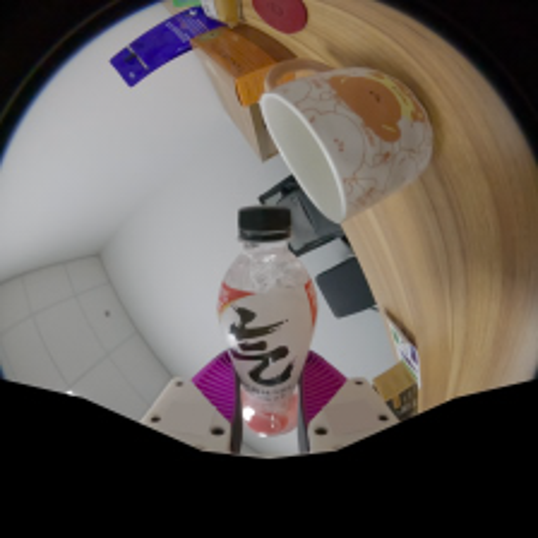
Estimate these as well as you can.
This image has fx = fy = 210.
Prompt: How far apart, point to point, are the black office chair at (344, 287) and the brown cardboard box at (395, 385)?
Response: Straight line: 95.4 cm.

